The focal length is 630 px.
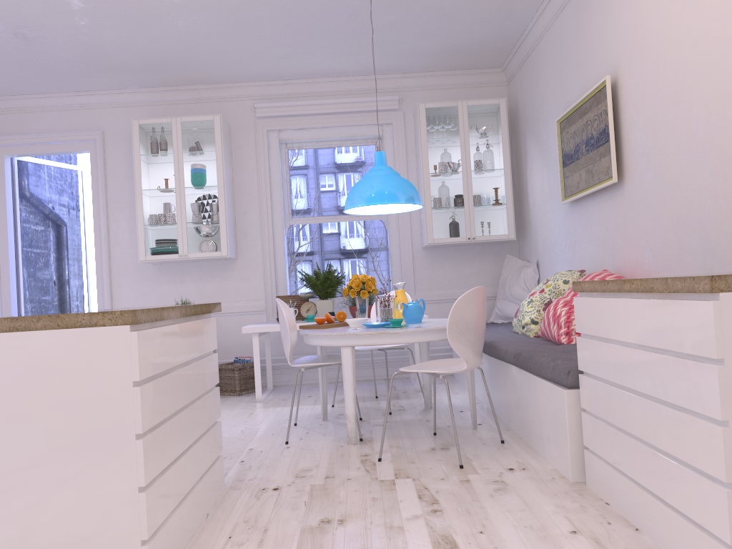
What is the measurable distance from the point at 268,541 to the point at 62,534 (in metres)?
0.68

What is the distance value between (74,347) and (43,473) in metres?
0.38

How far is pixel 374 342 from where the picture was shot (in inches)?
137

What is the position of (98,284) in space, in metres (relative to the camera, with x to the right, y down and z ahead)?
(-2.61, 0.10, 6.17)

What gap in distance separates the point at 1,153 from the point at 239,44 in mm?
2804

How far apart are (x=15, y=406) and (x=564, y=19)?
167 inches

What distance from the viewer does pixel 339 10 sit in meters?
4.68

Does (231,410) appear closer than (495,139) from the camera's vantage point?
Yes

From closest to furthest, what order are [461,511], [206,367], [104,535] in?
[104,535], [461,511], [206,367]

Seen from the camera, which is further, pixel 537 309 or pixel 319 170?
pixel 319 170

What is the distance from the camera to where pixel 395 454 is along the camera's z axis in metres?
3.27

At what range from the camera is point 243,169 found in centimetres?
617

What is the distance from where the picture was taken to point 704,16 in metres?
2.78

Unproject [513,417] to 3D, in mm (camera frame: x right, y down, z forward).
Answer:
(845, 817, 3630)

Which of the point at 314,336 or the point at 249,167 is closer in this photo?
the point at 314,336

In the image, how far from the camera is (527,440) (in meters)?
3.34

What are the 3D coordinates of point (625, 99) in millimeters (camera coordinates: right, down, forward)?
(1482, -1004, 3625)

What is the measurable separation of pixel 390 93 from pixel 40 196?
381cm

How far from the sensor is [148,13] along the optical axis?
4536 mm

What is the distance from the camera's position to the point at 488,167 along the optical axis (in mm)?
5804

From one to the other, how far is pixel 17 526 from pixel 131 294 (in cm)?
448

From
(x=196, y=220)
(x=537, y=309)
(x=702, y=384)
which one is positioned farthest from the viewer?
(x=196, y=220)

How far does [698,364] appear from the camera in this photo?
169cm
